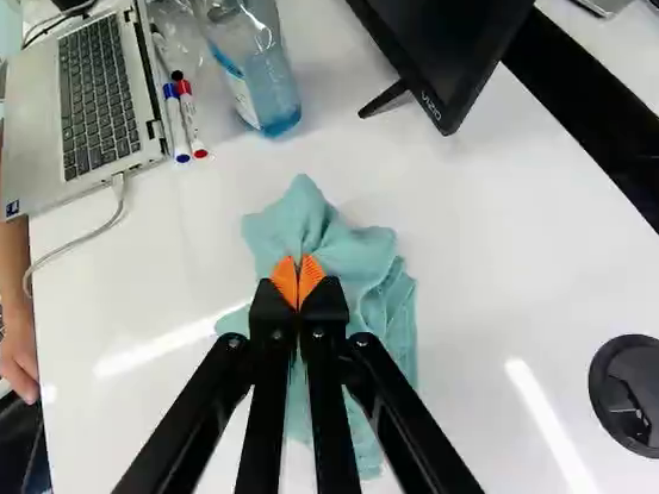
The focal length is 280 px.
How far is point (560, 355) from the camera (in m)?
0.223
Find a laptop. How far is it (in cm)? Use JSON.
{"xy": [84, 88], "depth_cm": 39.2}
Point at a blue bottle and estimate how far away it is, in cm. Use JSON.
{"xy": [234, 5], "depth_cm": 21.4}
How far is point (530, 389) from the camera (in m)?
0.219
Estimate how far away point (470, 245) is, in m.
0.262
